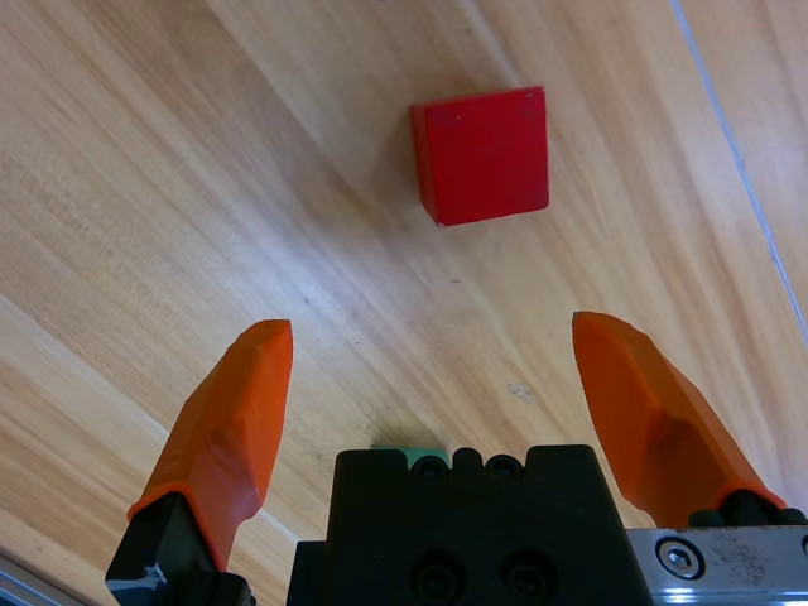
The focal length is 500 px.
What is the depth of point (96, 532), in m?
0.253
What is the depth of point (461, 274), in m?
0.222
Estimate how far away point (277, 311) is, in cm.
21.8
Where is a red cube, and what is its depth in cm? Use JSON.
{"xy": [482, 154], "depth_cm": 16.3}
